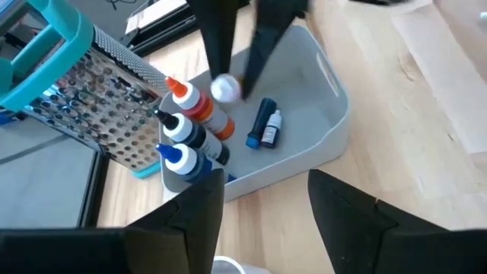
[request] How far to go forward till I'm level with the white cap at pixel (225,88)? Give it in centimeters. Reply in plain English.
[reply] Projected onto the approach axis, the distance from the fingertips to the white cap at pixel (225,88) comes to 6.1 centimeters.
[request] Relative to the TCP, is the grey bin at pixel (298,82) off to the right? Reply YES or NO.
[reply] YES
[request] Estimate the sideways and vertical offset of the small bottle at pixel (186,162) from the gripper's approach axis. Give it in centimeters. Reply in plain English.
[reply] Aligning the claw with the small bottle at pixel (186,162) in the gripper's own frame takes 6.5 centimeters to the left and 4.3 centimeters down.
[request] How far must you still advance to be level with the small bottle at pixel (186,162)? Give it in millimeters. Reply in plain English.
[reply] The approach-axis offset between the TCP and the small bottle at pixel (186,162) is 112 millimeters.
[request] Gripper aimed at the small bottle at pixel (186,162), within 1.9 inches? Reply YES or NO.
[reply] NO
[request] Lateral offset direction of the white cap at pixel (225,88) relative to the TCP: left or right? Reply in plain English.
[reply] With respect to the fingers, the white cap at pixel (225,88) is located on the left.
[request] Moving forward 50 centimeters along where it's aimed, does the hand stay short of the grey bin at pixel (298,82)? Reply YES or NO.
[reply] NO
